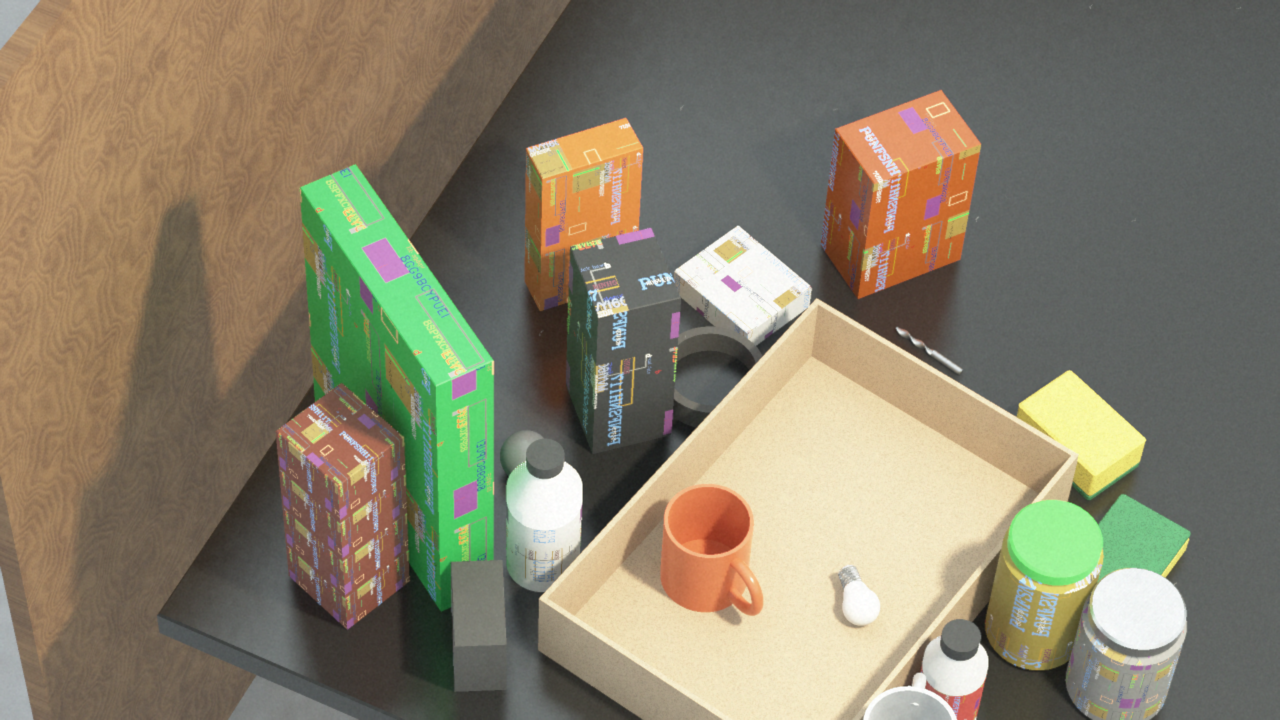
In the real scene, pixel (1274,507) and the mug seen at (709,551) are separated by 48 centimetres, point to point.
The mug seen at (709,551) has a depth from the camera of 268 centimetres.
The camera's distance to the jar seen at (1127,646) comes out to 251 centimetres.
